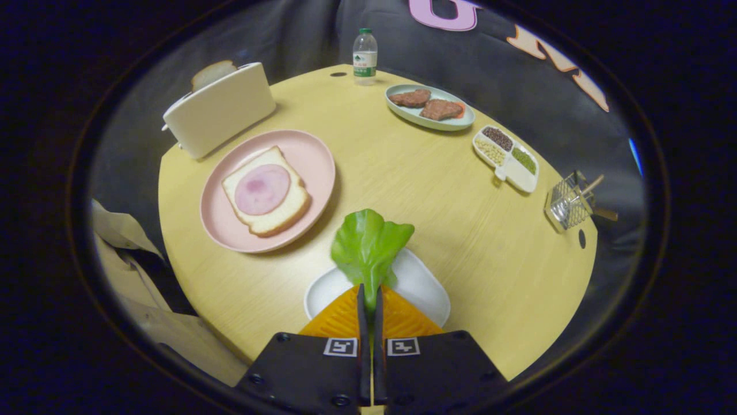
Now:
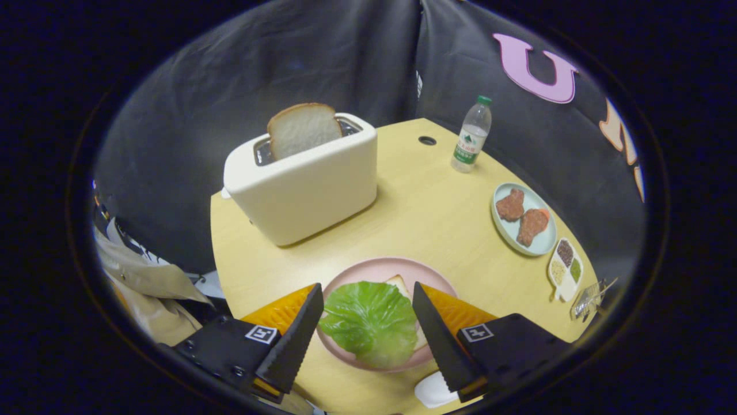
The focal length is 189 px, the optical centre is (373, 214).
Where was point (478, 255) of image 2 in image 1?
[369, 132]
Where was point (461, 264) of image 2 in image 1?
[347, 139]
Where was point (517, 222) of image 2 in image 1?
[421, 108]
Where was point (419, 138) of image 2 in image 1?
[331, 74]
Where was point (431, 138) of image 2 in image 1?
[343, 73]
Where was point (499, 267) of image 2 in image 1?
[397, 140]
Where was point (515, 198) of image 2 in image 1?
[419, 94]
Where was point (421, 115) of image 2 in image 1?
[341, 62]
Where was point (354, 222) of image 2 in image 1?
[257, 130]
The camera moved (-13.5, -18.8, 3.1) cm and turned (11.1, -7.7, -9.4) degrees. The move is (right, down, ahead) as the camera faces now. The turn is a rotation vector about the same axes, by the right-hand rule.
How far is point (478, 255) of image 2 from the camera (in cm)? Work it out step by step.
In image 1: (369, 132)
Lens distortion: too large to triangulate
Depth by eye ≈ 30.2 cm
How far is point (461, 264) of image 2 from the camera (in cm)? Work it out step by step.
In image 1: (347, 139)
Lens distortion: too large to triangulate
Depth by eye ≈ 29.1 cm
